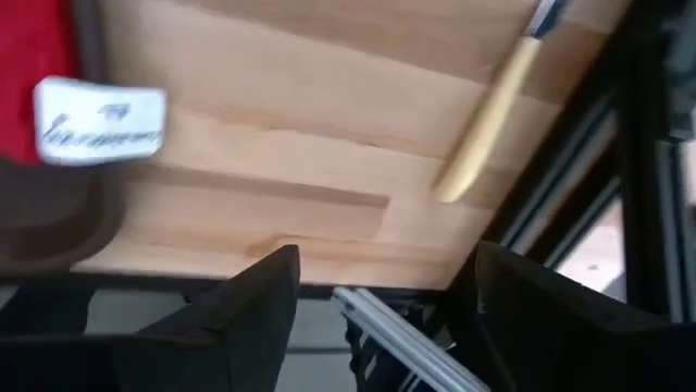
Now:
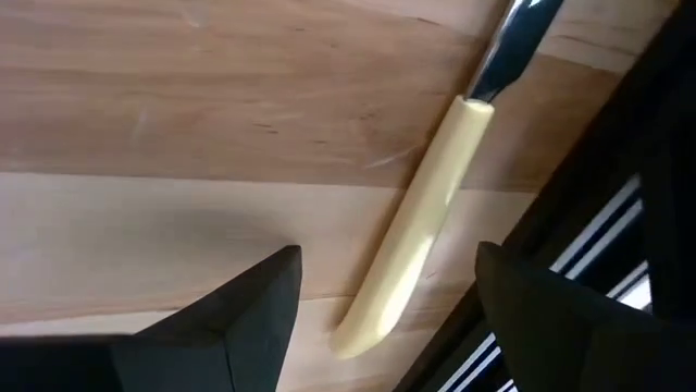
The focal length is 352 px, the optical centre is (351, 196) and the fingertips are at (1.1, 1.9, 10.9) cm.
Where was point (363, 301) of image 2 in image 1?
[458, 157]
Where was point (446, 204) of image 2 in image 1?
[512, 100]
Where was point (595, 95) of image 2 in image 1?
[593, 44]
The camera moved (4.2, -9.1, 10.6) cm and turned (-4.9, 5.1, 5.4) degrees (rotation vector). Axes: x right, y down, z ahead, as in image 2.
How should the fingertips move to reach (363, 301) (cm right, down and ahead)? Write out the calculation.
Match in image 1: (458, 157)
Lens distortion: small
With the camera's turn undone = (458, 157) rotated by (4.9, -5.1, -5.4) degrees = (420, 119)
Disparity in y = 119 - 301 = -182 px
Pixels from centre = 119 - 196 = -77 px
Depth = (focal length × move down - pixels from centre × move ahead) / disparity = (352 × (-9.1) - (-77) × 10.6) / (-182) = (-3203.2 - (-816.2)) / (-182) = -2387 / (-182) = 13.1 cm
Right of the camera = (x - centre x) × depth / focal length = (363 - 351) × 13.1 / 352 = 0.4 cm
Down from the camera = (y - centre y) × depth / focal length = (301 - 196) × 13.1 / 352 = 3.9 cm
Offset = (right, down, depth) - fingertips = (0.4, 3.9, 13.1) - (1.1, 1.9, 10.9) = (-0.7, 2.0, 2.2) cm
Would closing now pinch that exact spot? no
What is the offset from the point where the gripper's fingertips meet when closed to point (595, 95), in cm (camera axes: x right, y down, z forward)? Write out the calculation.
Match in image 1: (593, 44)
Lens distortion: small
With the camera's turn undone = (593, 44) rotated by (4.9, -5.1, -5.4) degrees = (542, -5)
Disparity in y = -5 - 95 = -100 px
Pixels from centre = -5 - 196 = -201 px
Depth = (focal length × move down - pixels from centre × move ahead) / disparity = (352 × (-9.1) - (-201) × 10.6) / (-100) = (-3203.2 - (-2130.6)) / (-100) = -1072.6 / (-100) = 10.7 cm
Right of the camera = (x - centre x) × depth / focal length = (595 - 351) × 10.7 / 352 = 7.4 cm
Down from the camera = (y - centre y) × depth / focal length = (95 - 196) × 10.7 / 352 = -3.1 cm
Offset = (right, down, depth) - fingertips = (7.4, -3.1, 10.7) - (1.1, 1.9, 10.9) = (6.3, -5.0, -0.2) cm
Would closing now pinch that exact spot? no
